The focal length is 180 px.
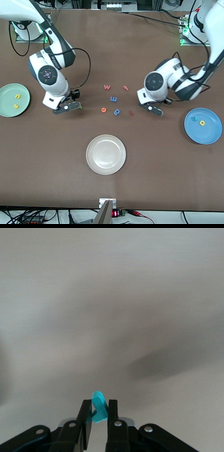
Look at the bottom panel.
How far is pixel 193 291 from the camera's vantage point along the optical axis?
0.15m

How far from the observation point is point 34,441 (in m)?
0.10

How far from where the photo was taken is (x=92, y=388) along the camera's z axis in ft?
0.69

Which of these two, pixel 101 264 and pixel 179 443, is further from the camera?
pixel 101 264

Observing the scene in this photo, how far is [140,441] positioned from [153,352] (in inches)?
3.66

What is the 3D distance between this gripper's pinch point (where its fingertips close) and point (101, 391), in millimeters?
48

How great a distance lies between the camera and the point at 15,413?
0.815 feet

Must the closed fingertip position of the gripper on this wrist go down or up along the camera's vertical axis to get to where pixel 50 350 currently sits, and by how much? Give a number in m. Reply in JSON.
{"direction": "up", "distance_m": 0.053}

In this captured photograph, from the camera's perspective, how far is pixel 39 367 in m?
0.21

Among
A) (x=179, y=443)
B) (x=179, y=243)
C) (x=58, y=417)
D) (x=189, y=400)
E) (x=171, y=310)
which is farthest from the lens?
(x=58, y=417)

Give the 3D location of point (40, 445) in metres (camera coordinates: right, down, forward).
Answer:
(-0.042, 0.061, 0.103)

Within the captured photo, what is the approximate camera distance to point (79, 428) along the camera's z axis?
0.371 feet

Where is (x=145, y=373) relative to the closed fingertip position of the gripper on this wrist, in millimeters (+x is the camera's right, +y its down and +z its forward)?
(47, -29, 29)

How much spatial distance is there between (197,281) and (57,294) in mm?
126

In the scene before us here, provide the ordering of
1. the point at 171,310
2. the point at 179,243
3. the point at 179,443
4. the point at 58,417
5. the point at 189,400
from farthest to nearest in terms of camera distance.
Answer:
the point at 58,417 → the point at 189,400 → the point at 171,310 → the point at 179,243 → the point at 179,443

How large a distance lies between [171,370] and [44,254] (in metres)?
0.16

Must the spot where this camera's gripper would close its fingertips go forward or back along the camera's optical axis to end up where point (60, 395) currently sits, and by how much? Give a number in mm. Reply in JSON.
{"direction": "forward", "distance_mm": 60}

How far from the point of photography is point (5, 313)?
18.9 centimetres

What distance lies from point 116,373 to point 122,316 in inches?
2.57

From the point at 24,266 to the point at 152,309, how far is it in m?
0.12

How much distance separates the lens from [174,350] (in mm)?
178

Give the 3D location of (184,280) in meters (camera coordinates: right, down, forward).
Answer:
(0.061, -0.050, 0.152)

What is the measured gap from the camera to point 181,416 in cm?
20.8

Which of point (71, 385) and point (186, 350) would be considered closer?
point (186, 350)

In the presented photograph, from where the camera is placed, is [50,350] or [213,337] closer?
[213,337]

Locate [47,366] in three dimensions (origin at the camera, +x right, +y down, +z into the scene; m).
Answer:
(-0.074, 0.031, 0.208)

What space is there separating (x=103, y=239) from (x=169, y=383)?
6.02 inches
